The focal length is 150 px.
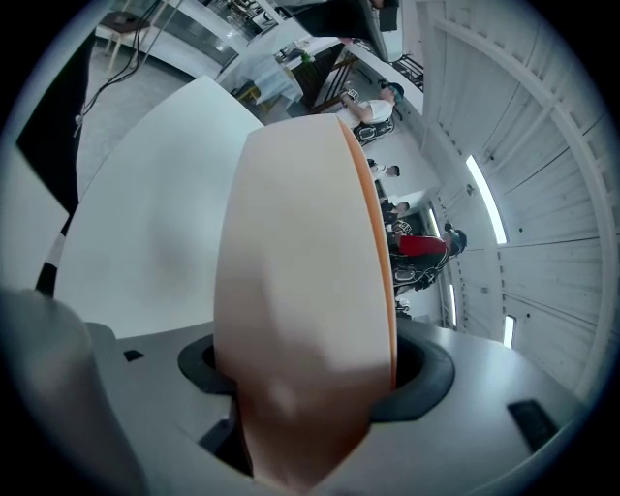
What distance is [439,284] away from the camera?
3.648m

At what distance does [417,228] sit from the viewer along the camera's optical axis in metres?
4.428

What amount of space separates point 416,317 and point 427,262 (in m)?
4.543

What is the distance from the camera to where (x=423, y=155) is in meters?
3.074

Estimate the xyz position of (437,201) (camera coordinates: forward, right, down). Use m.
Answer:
(3.518, 3.905, -1.281)

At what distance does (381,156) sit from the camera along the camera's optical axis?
3.609 m

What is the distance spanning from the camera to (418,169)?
318.2 cm

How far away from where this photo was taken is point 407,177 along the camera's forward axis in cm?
332.7

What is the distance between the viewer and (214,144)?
0.213m

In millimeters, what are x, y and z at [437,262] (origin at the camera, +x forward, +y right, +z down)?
(943, 1024, 145)

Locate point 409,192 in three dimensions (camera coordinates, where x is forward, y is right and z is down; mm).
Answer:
(3311, 2650, -1371)

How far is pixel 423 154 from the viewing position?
3.062 metres

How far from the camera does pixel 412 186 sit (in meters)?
3.276
